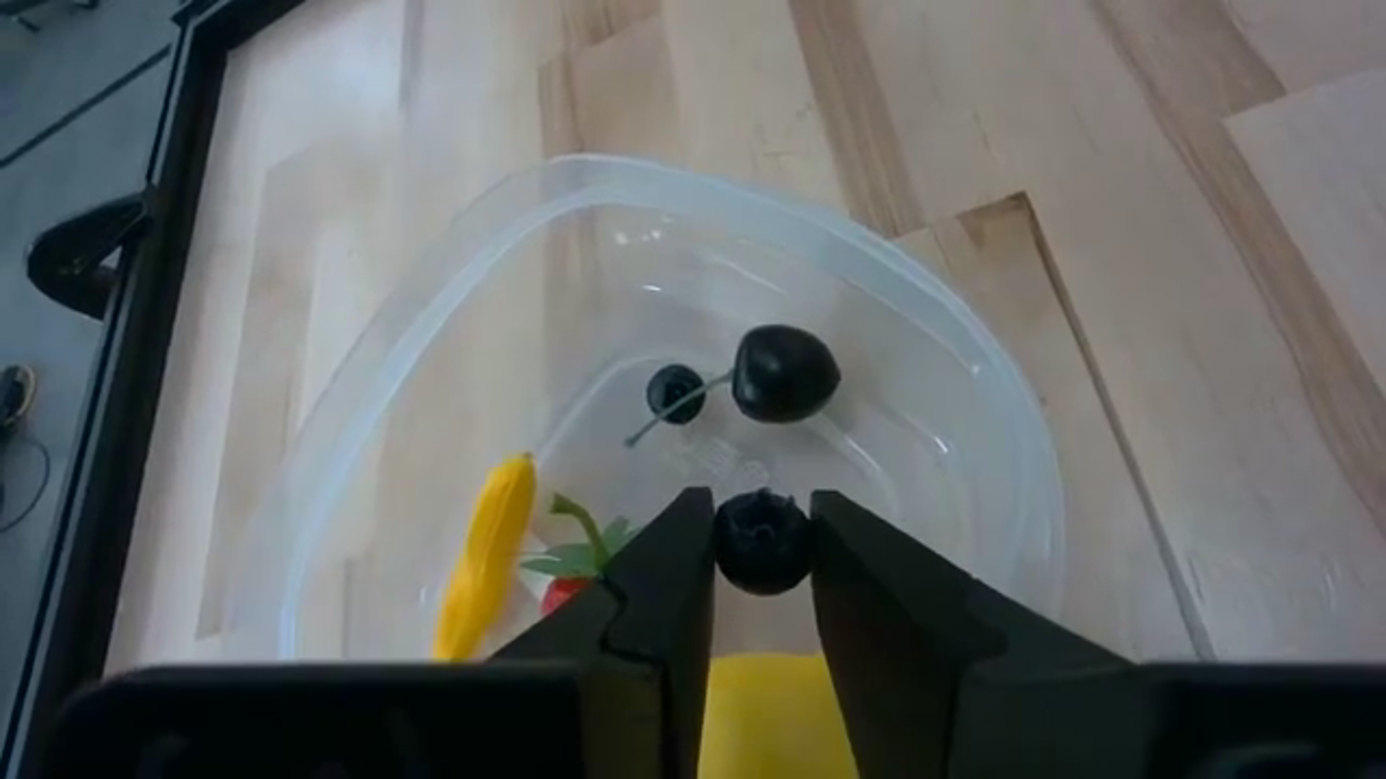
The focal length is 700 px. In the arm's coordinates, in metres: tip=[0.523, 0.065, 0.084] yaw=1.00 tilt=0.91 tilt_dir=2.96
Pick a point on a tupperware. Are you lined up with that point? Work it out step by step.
Tupperware: pixel (648, 282)
Where the gripper would land if it went straight down: (763, 519)
Error right in the image: about -0.054 m
Error up in the image: about 0.096 m
Image right, in the arm's axes = (cos(yaw), sin(yaw)) = (cos(1.00), sin(1.00)) = (0.540, 0.841)
Image up, in the arm's axes = (-sin(yaw), cos(yaw)) = (-0.841, 0.540)
Move = error right * image right + error up * image up = -0.054 * (0.540, 0.841) + 0.096 * (-0.841, 0.540) = (-0.110, 0.006) m
Goal = tip + move = (0.523, 0.065) + (-0.110, 0.006) = (0.413, 0.071) m
Length of the move = sqrt((-0.110)^2 + 0.006^2) = 0.110 m
Lined up (within 0.02 m)? 0.110 >= 0.02, so no
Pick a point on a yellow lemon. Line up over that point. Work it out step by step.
Yellow lemon: pixel (756, 715)
Where the gripper would land if it went straight down: (763, 519)
Error right in the image: about -0.012 m
Error up in the image: about -0.027 m
Image right, in the arm's axes = (cos(yaw), sin(yaw)) = (cos(1.00), sin(1.00)) = (0.540, 0.841)
Image up, in the arm's axes = (-sin(yaw), cos(yaw)) = (-0.841, 0.540)
Move = error right * image right + error up * image up = -0.012 * (0.540, 0.841) + (-0.027) * (-0.841, 0.540) = (0.016, -0.025) m
Goal = tip + move = (0.523, 0.065) + (0.016, -0.025) = (0.539, 0.040) m
Length of the move = sqrt(0.016^2 + (-0.025)^2) = 0.030 m
Lined up to begin with (within 0.02 m)? 0.030 >= 0.02, so no
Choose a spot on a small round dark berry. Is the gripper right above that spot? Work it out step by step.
Small round dark berry: pixel (763, 531)
Where the gripper would land if it went straight down: (763, 519)
Error right in the image: about 0.004 m
Error up in the image: about -0.005 m
Image right, in the arm's axes = (cos(yaw), sin(yaw)) = (cos(1.00), sin(1.00)) = (0.540, 0.841)
Image up, in the arm's axes = (-sin(yaw), cos(yaw)) = (-0.841, 0.540)
Move = error right * image right + error up * image up = 0.004 * (0.540, 0.841) + (-0.005) * (-0.841, 0.540) = (0.006, 0.001) m
Goal = tip + move = (0.523, 0.065) + (0.006, 0.001) = (0.529, 0.066) m
Length of the move = sqrt(0.006^2 + 0.001^2) = 0.006 m
Lined up (within 0.02 m)? 0.006 < 0.02, so yes
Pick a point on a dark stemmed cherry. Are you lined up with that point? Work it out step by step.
Dark stemmed cherry: pixel (785, 373)
Where the gripper would land if it went straight down: (763, 519)
Error right in the image: about -0.007 m (measured parallel to the ground, though from here the point appears right of the landing spot)
Error up in the image: about 0.046 m
Image right, in the arm's axes = (cos(yaw), sin(yaw)) = (cos(1.00), sin(1.00)) = (0.540, 0.841)
Image up, in the arm's axes = (-sin(yaw), cos(yaw)) = (-0.841, 0.540)
Move = error right * image right + error up * image up = -0.007 * (0.540, 0.841) + 0.046 * (-0.841, 0.540) = (-0.042, 0.019) m
Goal = tip + move = (0.523, 0.065) + (-0.042, 0.019) = (0.481, 0.084) m
Length of the move = sqrt((-0.042)^2 + 0.019^2) = 0.046 m
Lined up (within 0.02 m)? 0.046 >= 0.02, so no
